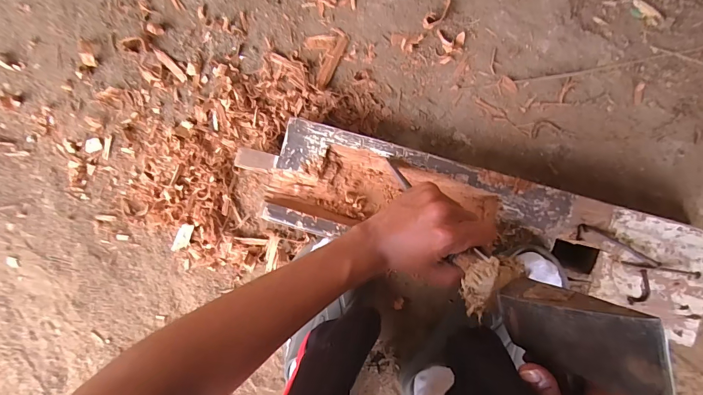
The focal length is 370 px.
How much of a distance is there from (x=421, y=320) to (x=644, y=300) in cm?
26.7

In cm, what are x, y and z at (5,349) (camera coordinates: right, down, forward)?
(-51.8, 22.8, 55.3)

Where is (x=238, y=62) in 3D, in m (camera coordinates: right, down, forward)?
(-0.154, -0.183, 0.502)

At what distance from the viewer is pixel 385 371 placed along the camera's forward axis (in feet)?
1.758

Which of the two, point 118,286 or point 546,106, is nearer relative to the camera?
point 546,106

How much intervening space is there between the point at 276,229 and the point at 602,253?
416 mm

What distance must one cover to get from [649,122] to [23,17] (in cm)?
84.5

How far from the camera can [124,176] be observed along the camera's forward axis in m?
0.535

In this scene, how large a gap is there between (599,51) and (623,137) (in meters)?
0.114

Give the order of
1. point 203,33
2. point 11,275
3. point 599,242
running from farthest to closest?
point 11,275 > point 203,33 > point 599,242

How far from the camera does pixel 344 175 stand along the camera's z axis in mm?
475

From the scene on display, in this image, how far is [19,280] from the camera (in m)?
0.561

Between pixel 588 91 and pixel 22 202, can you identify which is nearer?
pixel 588 91

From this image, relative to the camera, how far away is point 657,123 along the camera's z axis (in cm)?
47.3

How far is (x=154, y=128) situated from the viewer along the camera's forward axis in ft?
1.705

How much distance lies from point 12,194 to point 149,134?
243 mm

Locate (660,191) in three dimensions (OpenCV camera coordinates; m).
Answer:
(0.406, -0.008, 0.484)

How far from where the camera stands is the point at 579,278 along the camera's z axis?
44.7 centimetres

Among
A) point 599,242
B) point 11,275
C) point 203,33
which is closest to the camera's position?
point 599,242

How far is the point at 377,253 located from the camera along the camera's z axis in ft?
1.198

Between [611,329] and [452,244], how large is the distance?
0.400 feet

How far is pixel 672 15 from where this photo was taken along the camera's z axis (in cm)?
47.4

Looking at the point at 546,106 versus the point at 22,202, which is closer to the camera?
the point at 546,106
